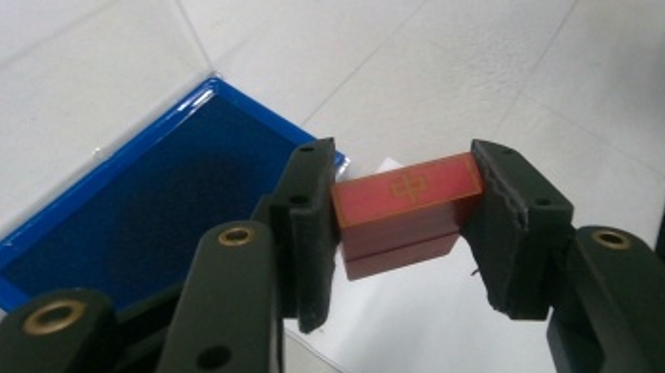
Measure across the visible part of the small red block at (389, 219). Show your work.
Real size ~ 3.4 cm
Edge pixels: (341, 232), (476, 198)
Size in the image = sqrt((476 - 341)**2 + (232 - 198)**2) = 139 px
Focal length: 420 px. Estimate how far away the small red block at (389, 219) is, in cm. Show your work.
Depth = focal length * real size / size in the image = 420 * 3.4 / 139 = 10.3 cm
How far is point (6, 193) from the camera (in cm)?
18.4
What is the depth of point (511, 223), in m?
0.08
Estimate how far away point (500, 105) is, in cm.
26.2
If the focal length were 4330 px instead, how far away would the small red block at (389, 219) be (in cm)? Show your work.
Depth = focal length * real size / size in the image = 4330 * 3.4 / 139 = 105.9 cm
